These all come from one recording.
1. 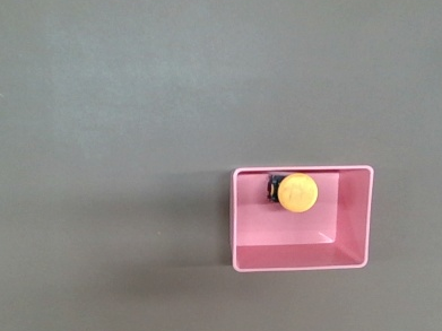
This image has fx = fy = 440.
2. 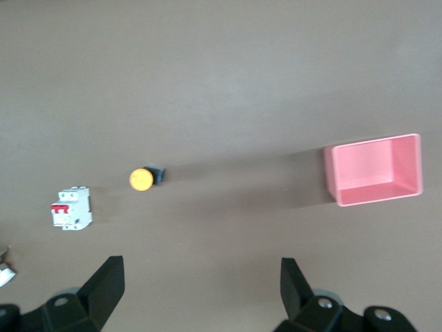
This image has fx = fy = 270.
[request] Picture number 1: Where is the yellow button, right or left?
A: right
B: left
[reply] A
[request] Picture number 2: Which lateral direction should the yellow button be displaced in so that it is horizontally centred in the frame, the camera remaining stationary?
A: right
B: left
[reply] A
